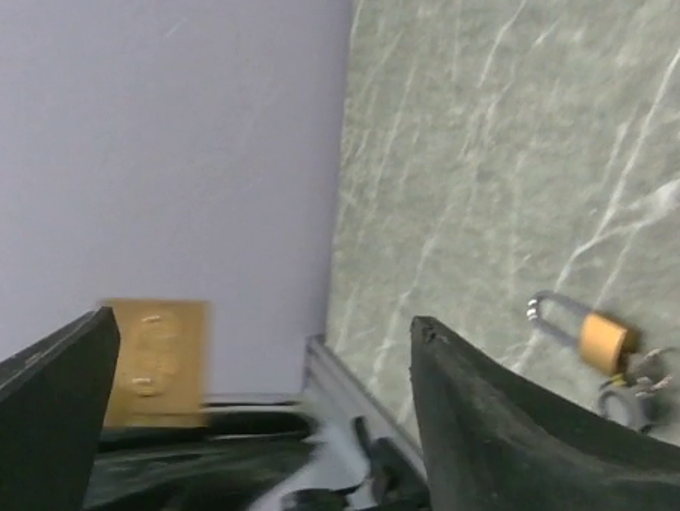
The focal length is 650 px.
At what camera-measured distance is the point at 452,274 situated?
1.677ft

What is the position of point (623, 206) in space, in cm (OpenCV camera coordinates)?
(15.1, -2.6, 36.1)

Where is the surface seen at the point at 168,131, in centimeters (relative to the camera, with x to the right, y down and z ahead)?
(-17.3, -12.5, 64.2)

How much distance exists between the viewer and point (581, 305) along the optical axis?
0.39 meters

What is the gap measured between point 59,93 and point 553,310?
47.3 cm

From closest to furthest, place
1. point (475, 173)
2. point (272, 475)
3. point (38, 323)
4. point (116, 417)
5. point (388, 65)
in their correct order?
point (116, 417), point (272, 475), point (475, 173), point (388, 65), point (38, 323)

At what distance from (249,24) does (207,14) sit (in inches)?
1.71

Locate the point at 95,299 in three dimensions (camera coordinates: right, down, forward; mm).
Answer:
(-257, 47, 665)

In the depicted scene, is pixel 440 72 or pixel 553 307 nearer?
pixel 553 307

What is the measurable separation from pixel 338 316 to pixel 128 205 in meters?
0.25

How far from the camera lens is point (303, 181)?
28.10 inches

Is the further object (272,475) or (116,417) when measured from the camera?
(272,475)

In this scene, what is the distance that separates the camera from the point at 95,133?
2.018 ft

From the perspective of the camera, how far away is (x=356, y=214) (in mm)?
661

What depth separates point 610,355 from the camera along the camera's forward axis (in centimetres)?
35.5

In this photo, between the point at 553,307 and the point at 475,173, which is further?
the point at 475,173

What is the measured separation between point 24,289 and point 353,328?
33.7cm

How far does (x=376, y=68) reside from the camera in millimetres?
604

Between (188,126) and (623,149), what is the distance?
0.43m

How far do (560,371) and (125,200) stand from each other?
44.3 cm

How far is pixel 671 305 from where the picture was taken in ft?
1.11

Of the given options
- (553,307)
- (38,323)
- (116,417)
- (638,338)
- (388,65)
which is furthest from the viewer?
(38,323)

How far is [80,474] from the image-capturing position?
0.12 m
